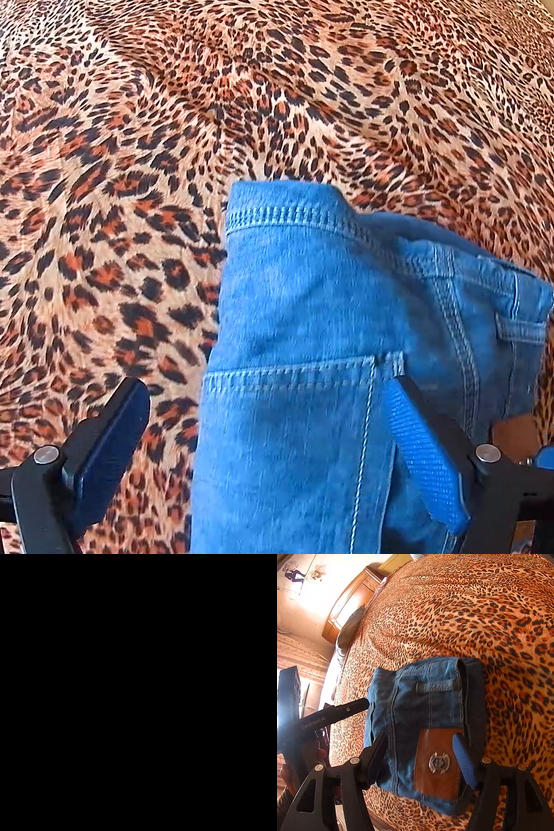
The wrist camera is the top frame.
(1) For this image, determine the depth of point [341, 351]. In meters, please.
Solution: Estimated at 0.121 meters.
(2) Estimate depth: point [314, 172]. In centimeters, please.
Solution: About 22.3 centimeters from the camera.
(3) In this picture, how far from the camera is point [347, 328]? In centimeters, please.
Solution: Maybe 12.4 centimeters.
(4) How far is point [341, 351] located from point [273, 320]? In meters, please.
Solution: That's roughly 0.026 meters.
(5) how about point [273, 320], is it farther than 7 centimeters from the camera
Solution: yes
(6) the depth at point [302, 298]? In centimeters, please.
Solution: 12.6 centimeters, roughly.
